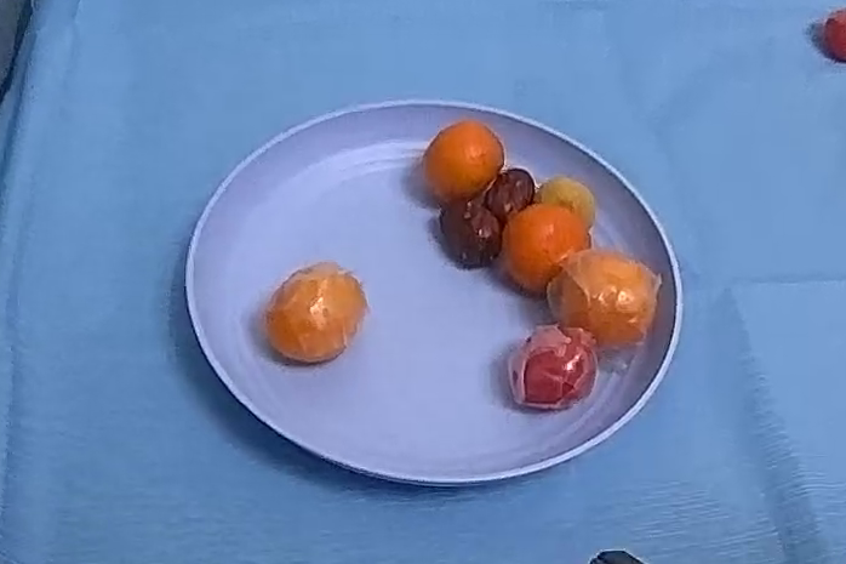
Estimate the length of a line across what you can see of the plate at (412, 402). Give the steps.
Real span ≈ 19.6 cm
Edges: (187, 267), (680, 320)
Apparent span = √((680 - 187)² + (320 - 267)²) = 496 px
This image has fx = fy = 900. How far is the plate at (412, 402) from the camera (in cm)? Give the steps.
Depth = focal length · real span / apparent span = 900 · 19.6 / 496 = 35.6 cm
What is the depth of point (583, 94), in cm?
44.4
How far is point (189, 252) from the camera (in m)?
0.390
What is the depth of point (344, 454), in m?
0.325
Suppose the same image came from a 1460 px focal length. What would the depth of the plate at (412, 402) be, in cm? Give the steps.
Depth = focal length · real span / apparent span = 1460 · 19.6 / 496 = 57.7 cm
